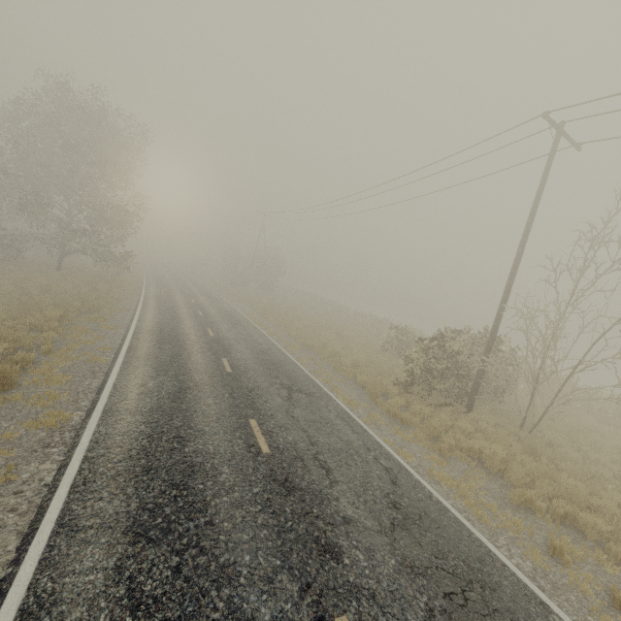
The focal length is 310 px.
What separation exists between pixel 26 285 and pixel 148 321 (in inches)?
322

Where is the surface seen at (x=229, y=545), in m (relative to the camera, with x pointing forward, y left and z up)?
(4.63, 1.21, -3.51)

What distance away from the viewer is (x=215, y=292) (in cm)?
3494

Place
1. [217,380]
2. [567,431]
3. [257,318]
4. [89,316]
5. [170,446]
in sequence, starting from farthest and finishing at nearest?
[257,318] > [89,316] > [567,431] > [217,380] > [170,446]

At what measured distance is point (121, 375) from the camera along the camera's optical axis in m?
9.66

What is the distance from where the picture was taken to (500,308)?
12781 millimetres

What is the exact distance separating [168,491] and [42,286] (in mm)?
21103

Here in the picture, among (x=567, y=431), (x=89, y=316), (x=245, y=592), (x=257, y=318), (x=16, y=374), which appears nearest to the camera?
(x=245, y=592)

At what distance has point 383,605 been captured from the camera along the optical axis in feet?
13.9

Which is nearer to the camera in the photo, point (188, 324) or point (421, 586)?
point (421, 586)

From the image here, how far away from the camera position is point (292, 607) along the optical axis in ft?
13.0

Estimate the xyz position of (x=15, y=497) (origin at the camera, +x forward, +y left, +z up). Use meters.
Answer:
(4.95, 4.71, -2.98)

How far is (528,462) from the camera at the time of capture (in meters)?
9.46

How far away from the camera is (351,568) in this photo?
4684mm

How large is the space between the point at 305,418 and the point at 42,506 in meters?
5.94

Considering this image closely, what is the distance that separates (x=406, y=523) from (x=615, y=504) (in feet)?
22.0

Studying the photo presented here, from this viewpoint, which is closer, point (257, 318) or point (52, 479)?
point (52, 479)

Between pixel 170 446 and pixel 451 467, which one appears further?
pixel 451 467

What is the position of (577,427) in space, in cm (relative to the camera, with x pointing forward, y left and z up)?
(1464, -1260, -551)

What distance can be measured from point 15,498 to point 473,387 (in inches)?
558

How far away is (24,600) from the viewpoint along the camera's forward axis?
354cm

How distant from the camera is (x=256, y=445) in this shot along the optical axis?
7266mm

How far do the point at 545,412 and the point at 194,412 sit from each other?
1204cm
